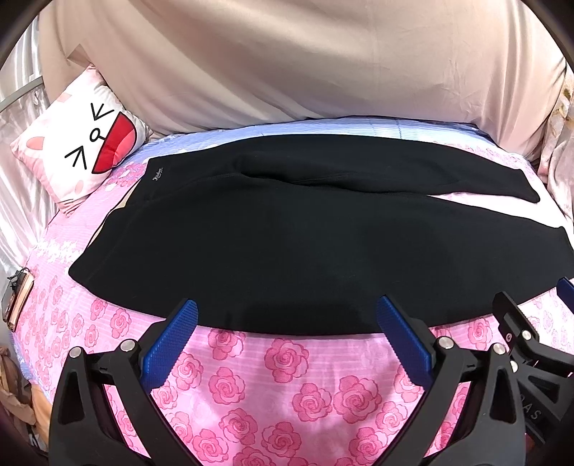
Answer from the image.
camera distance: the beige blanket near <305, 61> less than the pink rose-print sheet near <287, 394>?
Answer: no
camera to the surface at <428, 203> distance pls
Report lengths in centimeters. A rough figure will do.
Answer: 25 centimeters
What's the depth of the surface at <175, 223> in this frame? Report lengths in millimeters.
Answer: 267 millimeters
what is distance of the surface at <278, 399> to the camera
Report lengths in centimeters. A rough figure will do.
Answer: 14 centimeters
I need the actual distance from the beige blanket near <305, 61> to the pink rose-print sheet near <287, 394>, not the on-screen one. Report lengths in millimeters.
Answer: 476 millimeters
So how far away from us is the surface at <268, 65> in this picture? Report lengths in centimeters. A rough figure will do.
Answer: 34 centimeters
